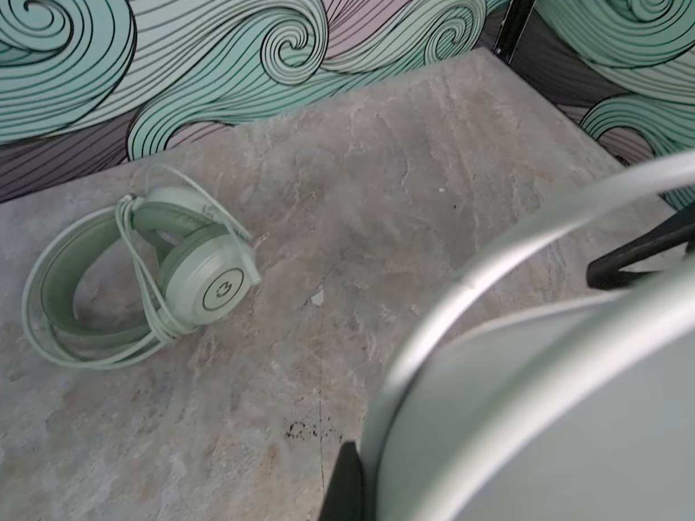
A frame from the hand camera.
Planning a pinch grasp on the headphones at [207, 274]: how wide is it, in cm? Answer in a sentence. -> To fit around the headphones at [207, 274], the fingers should spread 24.6 cm.
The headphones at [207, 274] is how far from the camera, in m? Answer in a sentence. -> The estimated depth of the headphones at [207, 274] from the camera is 0.369 m.
